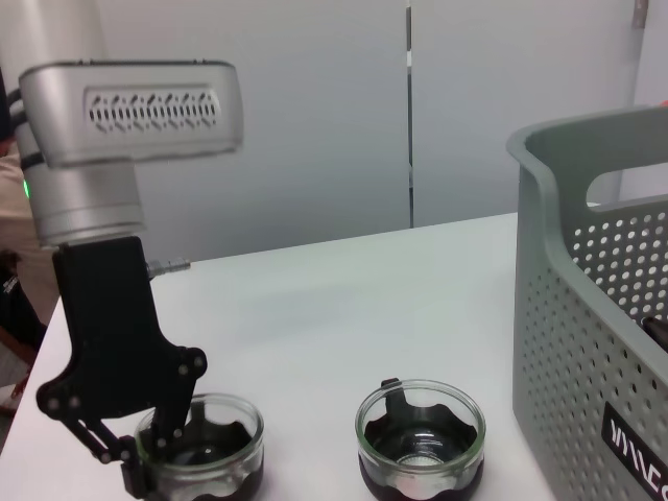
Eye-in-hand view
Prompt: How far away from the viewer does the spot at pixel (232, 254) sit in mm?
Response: 795 millimeters.

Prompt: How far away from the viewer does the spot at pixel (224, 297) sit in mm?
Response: 609 millimeters.

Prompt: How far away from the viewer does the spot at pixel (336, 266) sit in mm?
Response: 645 millimeters.

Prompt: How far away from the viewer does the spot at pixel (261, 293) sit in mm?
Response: 612 millimeters.

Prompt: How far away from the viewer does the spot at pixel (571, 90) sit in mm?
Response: 733 millimeters.

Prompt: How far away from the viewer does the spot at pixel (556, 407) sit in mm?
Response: 348 millimeters.

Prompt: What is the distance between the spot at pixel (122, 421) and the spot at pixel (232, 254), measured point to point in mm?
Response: 347 millimeters.

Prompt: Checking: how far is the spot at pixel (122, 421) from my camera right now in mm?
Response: 472 millimeters.

